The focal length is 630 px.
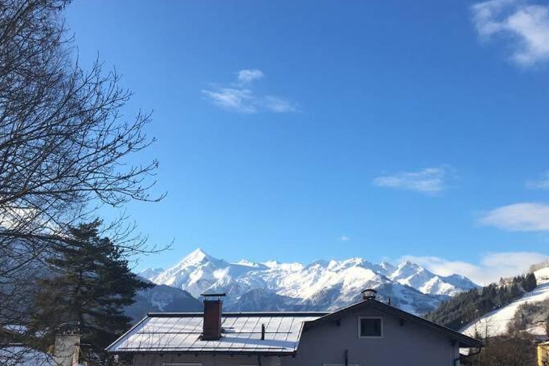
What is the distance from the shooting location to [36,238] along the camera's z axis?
9.29m

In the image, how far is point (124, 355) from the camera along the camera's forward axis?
27.7 meters

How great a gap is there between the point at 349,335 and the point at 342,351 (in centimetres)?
78

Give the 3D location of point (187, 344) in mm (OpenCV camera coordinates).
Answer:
(-3587, 6710, 26339)

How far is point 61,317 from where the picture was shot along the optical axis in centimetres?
1069

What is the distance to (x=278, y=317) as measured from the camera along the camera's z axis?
31.6 m

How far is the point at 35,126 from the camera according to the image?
9119mm

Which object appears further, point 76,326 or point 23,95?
point 76,326

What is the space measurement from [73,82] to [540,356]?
67849 mm

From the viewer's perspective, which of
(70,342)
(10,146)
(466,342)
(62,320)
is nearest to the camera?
(10,146)

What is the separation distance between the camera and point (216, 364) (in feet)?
84.6

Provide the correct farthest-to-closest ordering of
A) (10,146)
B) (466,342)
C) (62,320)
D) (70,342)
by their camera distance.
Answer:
(466,342), (70,342), (62,320), (10,146)

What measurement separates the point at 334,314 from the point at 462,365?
44.5 ft

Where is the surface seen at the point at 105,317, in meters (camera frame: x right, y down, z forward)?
(-11.64, 9.37, 44.56)

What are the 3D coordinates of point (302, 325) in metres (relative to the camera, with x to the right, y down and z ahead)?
(1.28, 6.48, 28.54)

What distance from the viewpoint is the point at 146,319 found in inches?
1224

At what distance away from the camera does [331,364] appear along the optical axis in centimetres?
2852

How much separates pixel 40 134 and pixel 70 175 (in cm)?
67

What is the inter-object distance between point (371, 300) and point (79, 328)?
18170mm

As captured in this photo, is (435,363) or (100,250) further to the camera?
(435,363)

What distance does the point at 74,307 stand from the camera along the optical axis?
12.3 meters

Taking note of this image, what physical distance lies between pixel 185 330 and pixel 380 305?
8.93 metres

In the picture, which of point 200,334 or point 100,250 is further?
point 200,334
